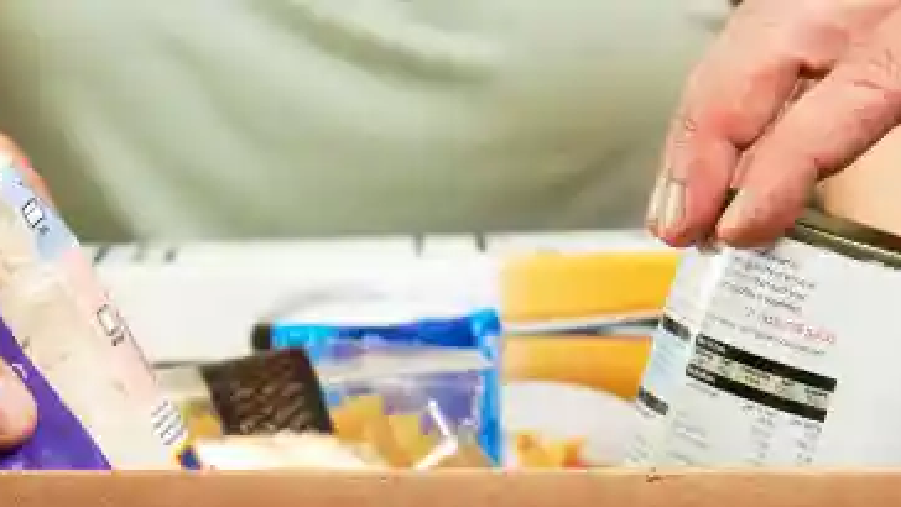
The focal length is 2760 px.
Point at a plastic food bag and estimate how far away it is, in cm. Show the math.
Position in the image: (335, 406)
Edge pixels: (181, 406), (483, 406)
Span in the image = 483 - 181 = 302 px
True span ≈ 9.1 cm
Depth = focal length × true span / span in the image = 2760 × 9.1 / 302 = 83.2 cm
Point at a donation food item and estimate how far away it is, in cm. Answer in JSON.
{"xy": [808, 352], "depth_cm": 66.0}
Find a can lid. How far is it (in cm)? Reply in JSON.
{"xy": [887, 248], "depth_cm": 65.6}
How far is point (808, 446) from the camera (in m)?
0.666
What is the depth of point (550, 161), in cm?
98.1
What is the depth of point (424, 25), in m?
0.949
